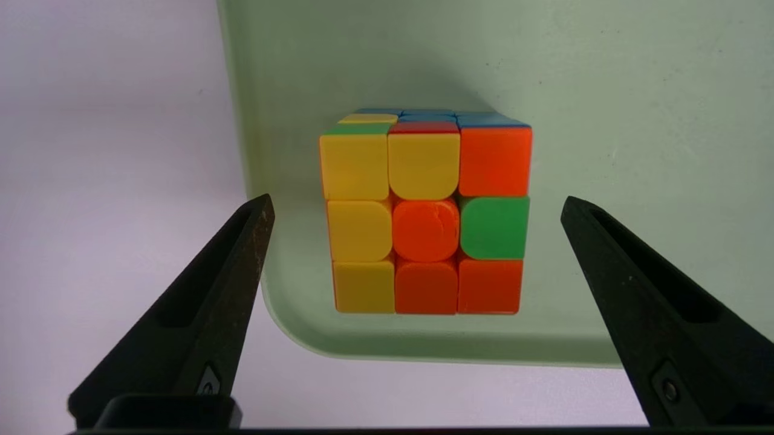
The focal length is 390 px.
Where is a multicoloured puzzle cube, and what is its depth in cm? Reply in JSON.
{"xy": [427, 218], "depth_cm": 10.8}
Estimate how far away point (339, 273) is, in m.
0.116
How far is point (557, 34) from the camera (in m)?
0.140
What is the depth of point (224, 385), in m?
0.085
